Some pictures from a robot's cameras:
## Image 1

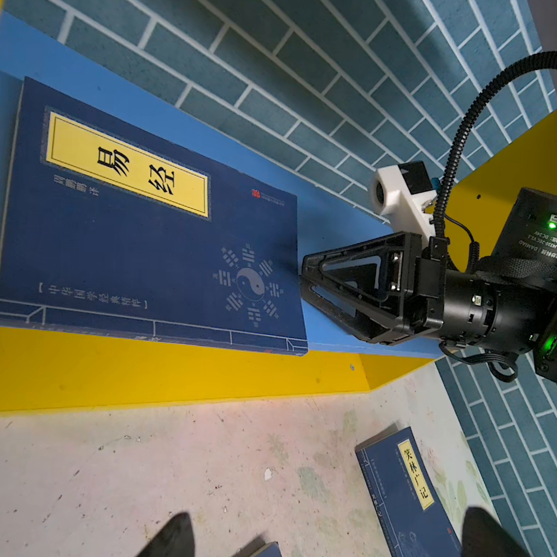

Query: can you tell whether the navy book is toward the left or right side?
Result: left
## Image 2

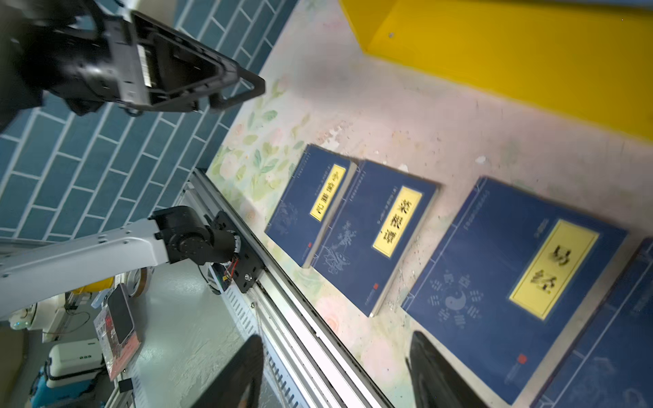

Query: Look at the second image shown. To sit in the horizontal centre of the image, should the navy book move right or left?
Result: left
